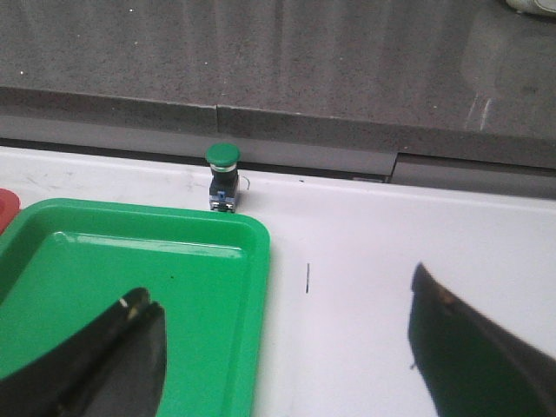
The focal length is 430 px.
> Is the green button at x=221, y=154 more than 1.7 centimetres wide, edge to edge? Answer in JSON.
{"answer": true}
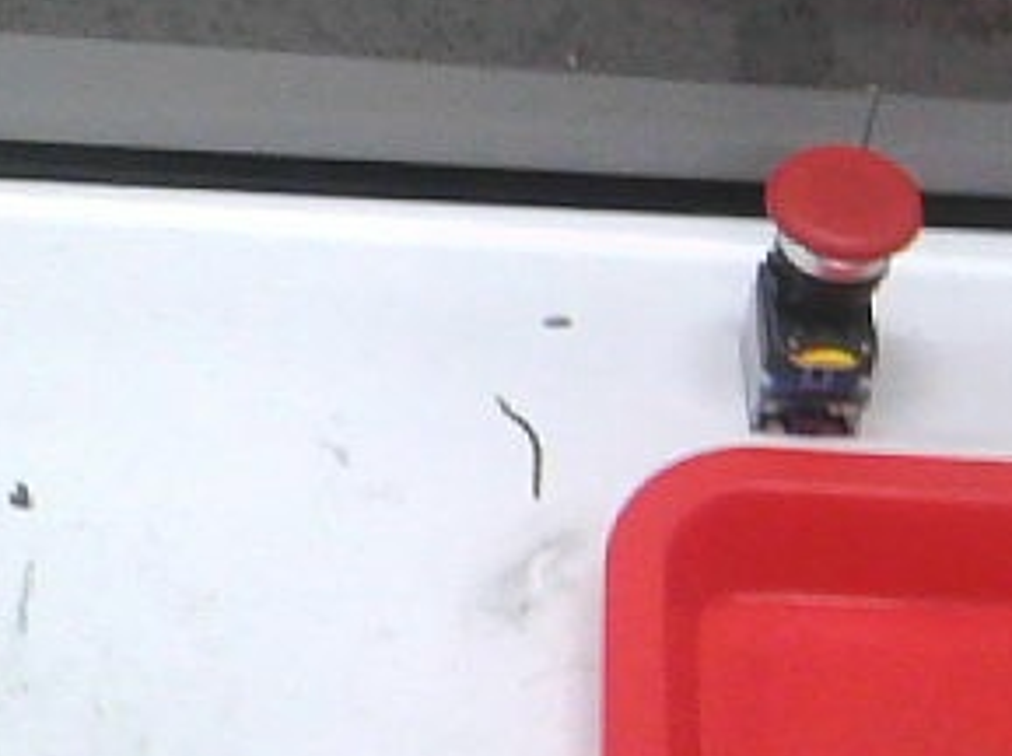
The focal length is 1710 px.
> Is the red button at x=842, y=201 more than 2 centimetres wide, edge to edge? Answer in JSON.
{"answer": true}
